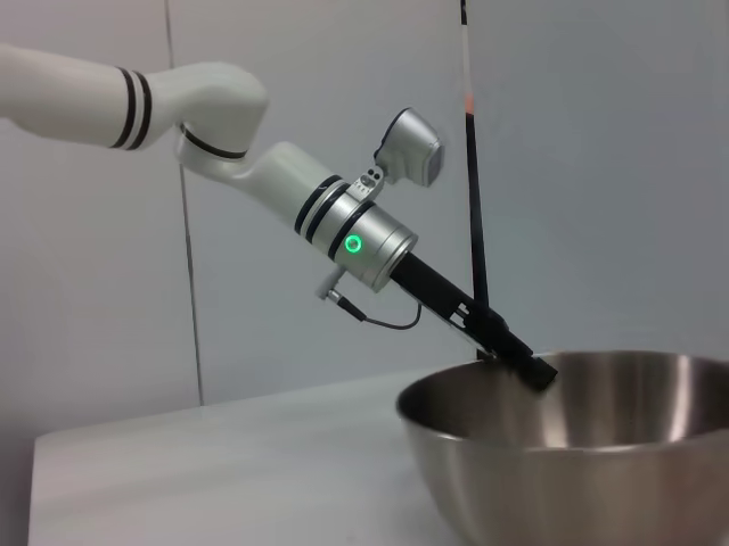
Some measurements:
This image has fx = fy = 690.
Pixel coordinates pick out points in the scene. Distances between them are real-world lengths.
- What's the distance between the point at <506, 431> and the point at <67, 193>? Roughly is fine. Answer in a sentence.
- As the crow flies, the point at <506, 431> to the point at <67, 193> is 55 cm.
- Give me the depth of the point at <214, 189>. Roughly is fine. Answer in a sentence.
- The depth of the point at <214, 189> is 84 cm.
- What's the distance from my viewpoint to the point at <55, 127>? Roughly is fine. Answer in a sentence.
- The point at <55, 127> lies at roughly 46 cm from the camera.
- Give an estimate of the distance between the point at <214, 189> and the point at <55, 127>. Roughly is fine. Answer in a sentence.
- The distance separating the point at <214, 189> and the point at <55, 127> is roughly 38 cm.
- How much distance separates the camera from the point at <548, 339>? Roughly is fine. Answer in a sentence.
- The point at <548, 339> lies at roughly 88 cm from the camera.
